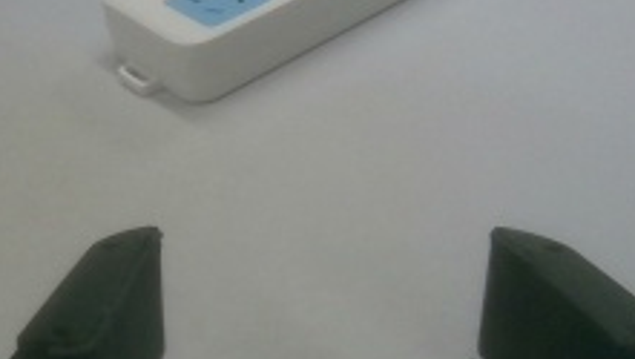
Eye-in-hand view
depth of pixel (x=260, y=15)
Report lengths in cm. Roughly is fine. 26 cm.
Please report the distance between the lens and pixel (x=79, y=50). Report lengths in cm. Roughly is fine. 30 cm.
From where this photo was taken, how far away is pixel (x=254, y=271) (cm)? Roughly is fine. 19 cm.
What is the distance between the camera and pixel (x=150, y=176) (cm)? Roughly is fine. 23 cm.
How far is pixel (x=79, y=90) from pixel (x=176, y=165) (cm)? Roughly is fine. 7 cm.
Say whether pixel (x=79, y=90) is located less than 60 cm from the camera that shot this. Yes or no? Yes.
